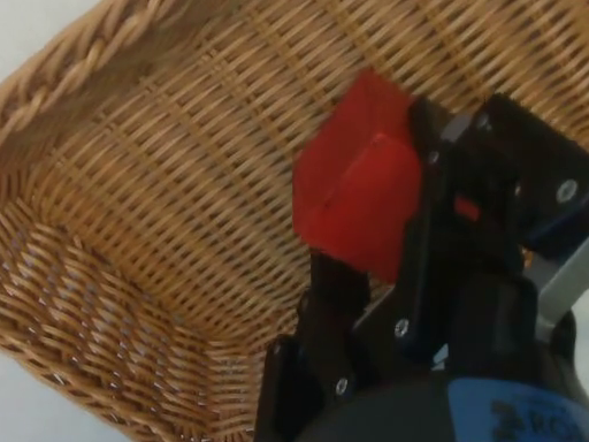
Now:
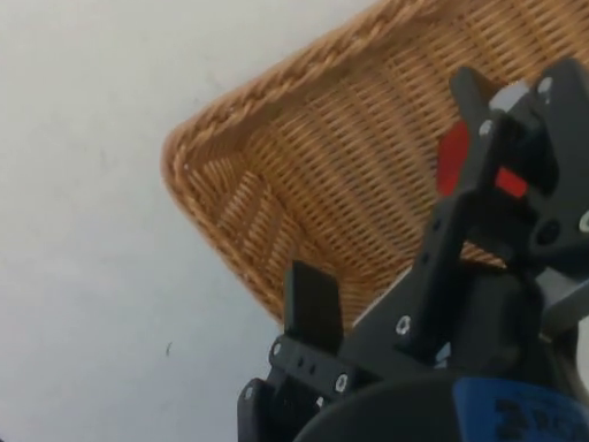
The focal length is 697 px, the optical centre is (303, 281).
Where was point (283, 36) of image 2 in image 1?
[46, 26]
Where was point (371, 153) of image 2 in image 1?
[209, 179]
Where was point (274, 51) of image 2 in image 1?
[38, 49]
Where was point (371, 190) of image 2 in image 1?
[220, 228]
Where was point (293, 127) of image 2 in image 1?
[90, 155]
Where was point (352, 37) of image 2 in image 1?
[121, 15]
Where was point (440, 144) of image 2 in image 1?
[300, 157]
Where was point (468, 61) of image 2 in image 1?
[319, 36]
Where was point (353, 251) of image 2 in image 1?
[214, 309]
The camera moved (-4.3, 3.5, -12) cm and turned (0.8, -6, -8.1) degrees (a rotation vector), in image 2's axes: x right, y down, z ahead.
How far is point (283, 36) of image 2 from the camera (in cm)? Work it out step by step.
In image 1: (46, 26)
Lens distortion: small
Corrected for the turn = (46, 26) rotated by (-0.8, 6, 8.1) degrees = (163, 17)
Shift in x = 163 - 283 = -120 px
Pixels from centre = 163 - 303 = -140 px
Depth = (focal length × move right - pixels from centre × move ahead) / shift = (697 × (-4.3) - (-140) × (-12)) / (-120) = (-2997.1 - 1680) / (-120) = -4677.1 / (-120) = 39.0 cm
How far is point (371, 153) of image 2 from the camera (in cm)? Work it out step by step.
In image 1: (209, 179)
Lens distortion: small
Corrected for the turn = (209, 179) rotated by (-0.8, 6, 8.1) degrees = (297, 183)
Shift in x = 297 - 371 = -74 px
Pixels from centre = 297 - 303 = -6 px
Depth = (focal length × move right - pixels from centre × move ahead) / shift = (697 × (-4.3) - (-6) × (-12)) / (-74) = (-2997.1 - 72) / (-74) = -3069.1 / (-74) = 41.5 cm
